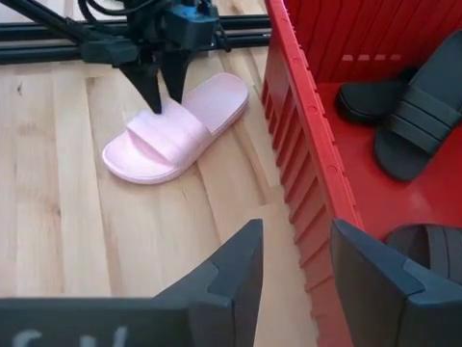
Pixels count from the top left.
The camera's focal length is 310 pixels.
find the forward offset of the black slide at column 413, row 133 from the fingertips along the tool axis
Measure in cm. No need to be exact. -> Something like 37 centimetres.
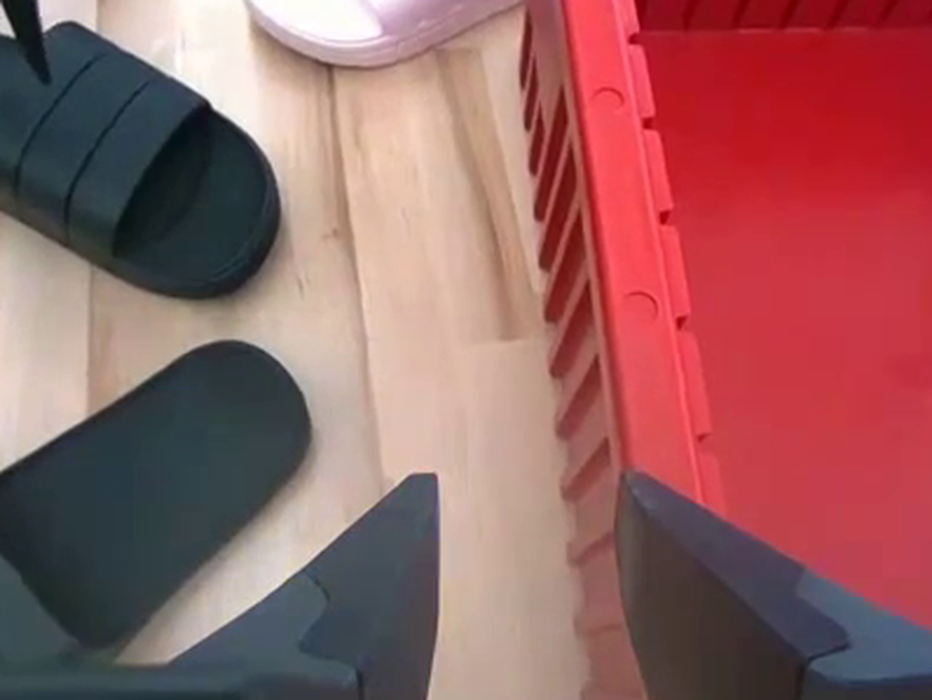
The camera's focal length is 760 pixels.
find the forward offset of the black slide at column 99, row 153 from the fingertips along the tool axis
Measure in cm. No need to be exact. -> Something like 28 centimetres.
